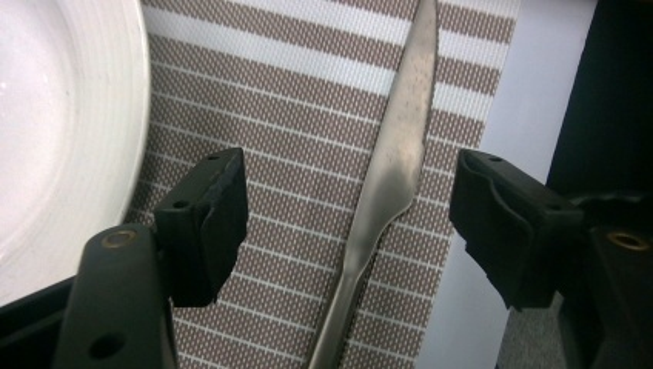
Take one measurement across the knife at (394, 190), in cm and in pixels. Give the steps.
Real size ≈ 2.1 cm
Opposite edges: (364, 182), (413, 196)
Size in the image = sqrt((413 - 364)^2 + (196 - 182)^2) = 51 px
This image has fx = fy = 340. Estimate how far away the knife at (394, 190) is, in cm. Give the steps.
Distance = focal length * real size / size in the image = 340 * 2.1 / 51 = 14.0 cm
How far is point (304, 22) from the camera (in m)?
0.144
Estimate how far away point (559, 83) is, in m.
0.139
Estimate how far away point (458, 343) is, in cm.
13.6
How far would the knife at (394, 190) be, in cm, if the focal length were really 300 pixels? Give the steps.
Distance = focal length * real size / size in the image = 300 * 2.1 / 51 = 12.4 cm
